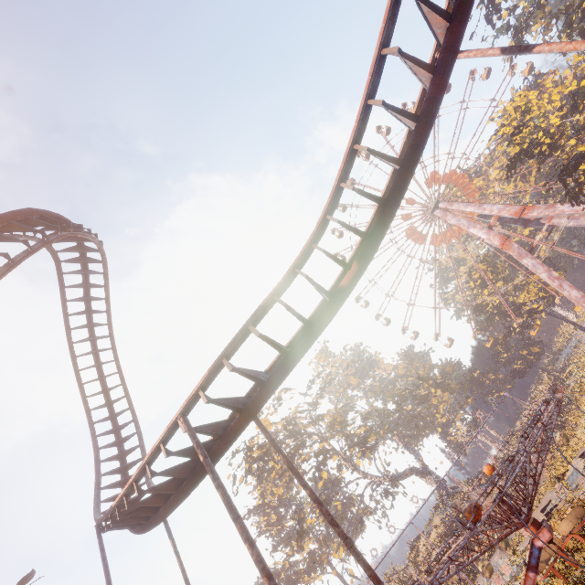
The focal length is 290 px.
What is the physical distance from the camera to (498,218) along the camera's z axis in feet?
146

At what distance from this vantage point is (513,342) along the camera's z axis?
189 feet

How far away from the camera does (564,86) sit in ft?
93.7

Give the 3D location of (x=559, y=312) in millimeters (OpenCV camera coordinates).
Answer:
(68669, 5047, 75125)

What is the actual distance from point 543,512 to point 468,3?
101 ft

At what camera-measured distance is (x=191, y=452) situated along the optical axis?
7504 mm

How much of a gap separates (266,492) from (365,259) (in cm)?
6505

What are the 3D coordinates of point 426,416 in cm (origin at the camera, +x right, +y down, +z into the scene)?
(2720, 2515, 5941)

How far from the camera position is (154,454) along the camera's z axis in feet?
24.5

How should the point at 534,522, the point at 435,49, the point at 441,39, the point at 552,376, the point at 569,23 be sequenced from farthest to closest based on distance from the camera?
1. the point at 552,376
2. the point at 569,23
3. the point at 534,522
4. the point at 435,49
5. the point at 441,39

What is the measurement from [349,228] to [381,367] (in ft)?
255

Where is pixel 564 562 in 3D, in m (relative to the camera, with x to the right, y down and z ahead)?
(11.93, 11.85, 12.84)

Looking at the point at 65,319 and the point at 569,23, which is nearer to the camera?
the point at 65,319

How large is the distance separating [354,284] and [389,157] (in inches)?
117

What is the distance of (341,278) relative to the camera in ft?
28.4

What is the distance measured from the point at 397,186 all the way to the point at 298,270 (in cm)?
295

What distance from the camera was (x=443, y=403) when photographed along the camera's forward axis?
2354 inches

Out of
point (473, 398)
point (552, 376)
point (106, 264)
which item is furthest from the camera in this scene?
point (473, 398)

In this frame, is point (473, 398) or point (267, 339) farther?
point (473, 398)

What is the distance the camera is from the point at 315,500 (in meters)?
6.61

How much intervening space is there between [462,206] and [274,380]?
47.6 meters

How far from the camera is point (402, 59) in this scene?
18.9 feet
